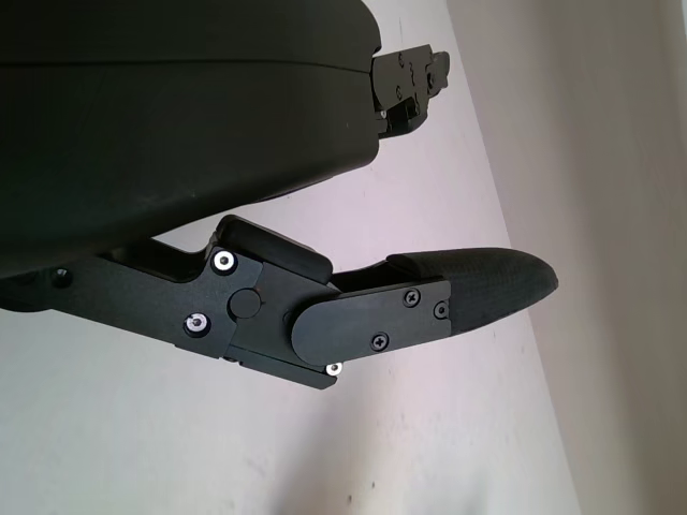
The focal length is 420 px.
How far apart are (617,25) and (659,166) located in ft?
0.477

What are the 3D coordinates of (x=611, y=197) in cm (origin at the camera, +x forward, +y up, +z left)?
(46.2, 6.2, -29.7)

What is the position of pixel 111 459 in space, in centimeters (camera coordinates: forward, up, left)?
(13.9, -6.9, 7.7)

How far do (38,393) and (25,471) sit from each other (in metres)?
0.022

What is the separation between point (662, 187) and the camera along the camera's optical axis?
43.0cm

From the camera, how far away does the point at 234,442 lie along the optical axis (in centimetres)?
17.8

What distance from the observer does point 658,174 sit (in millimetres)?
428

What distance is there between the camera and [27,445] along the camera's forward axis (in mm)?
122

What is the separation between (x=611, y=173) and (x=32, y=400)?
522mm

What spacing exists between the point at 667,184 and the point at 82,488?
52.9 cm

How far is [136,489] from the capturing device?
0.472 feet

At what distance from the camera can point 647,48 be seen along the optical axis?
394 mm

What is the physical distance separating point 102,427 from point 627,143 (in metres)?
0.507

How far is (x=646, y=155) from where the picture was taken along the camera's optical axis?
0.427 meters

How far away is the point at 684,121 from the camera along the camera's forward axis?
0.399 m

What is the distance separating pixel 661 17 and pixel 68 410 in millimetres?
523

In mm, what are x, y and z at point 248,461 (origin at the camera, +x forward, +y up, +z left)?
(181, -90, 41)

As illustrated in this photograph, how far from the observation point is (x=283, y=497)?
19.5 cm
